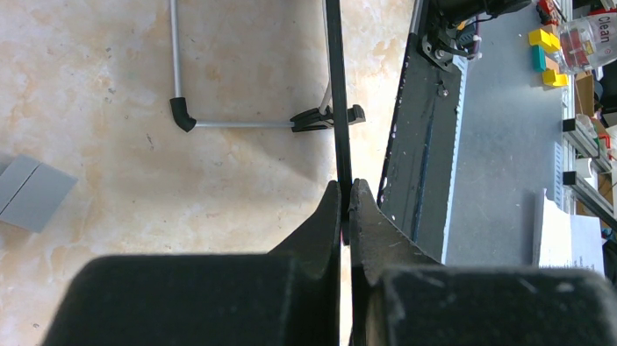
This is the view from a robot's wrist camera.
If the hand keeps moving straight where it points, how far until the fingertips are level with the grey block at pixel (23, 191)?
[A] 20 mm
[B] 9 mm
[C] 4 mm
[A]

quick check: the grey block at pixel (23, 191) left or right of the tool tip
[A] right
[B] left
[B]

